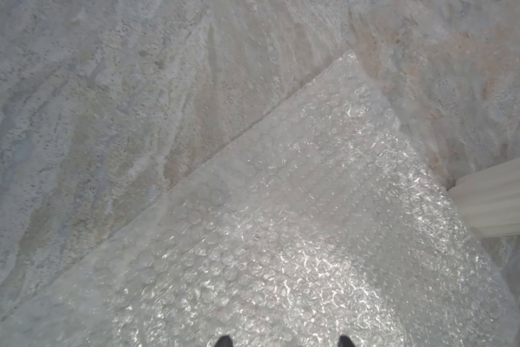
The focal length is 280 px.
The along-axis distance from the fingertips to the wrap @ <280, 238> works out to 117 mm.
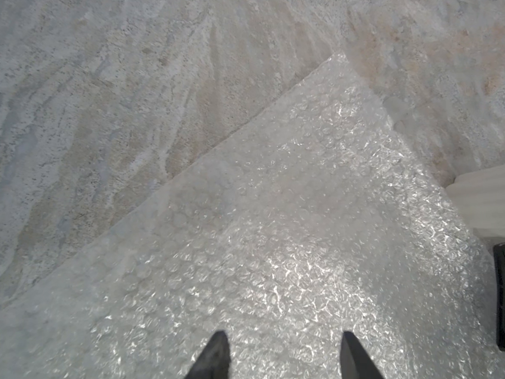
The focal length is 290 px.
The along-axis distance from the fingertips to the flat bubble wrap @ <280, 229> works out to 121 mm.
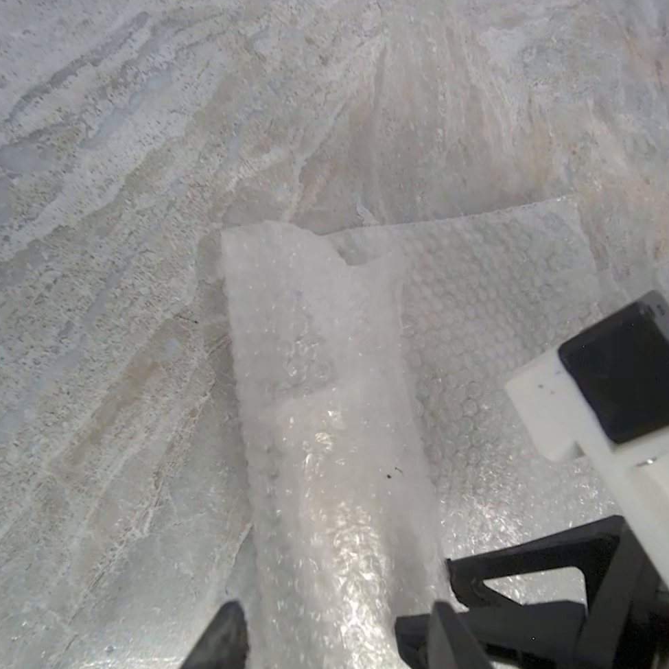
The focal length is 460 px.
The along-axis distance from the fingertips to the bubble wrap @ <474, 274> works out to 243 mm.
